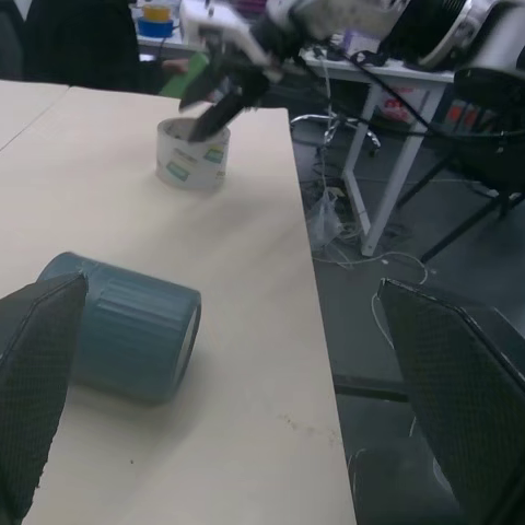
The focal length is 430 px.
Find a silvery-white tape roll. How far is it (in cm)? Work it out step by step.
Position in the image: (191, 166)
Edge pixels: (158, 152), (227, 154)
Size in pixels = √((227 − 158)² + (154 − 152)²) = 69 px
True size ≈ 8.0 cm
Depth = focal length × true size ÷ size in pixels = 430 × 8.0 ÷ 69 = 49.9 cm
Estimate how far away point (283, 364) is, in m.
0.314
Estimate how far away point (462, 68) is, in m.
0.330
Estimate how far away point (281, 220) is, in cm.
47.2
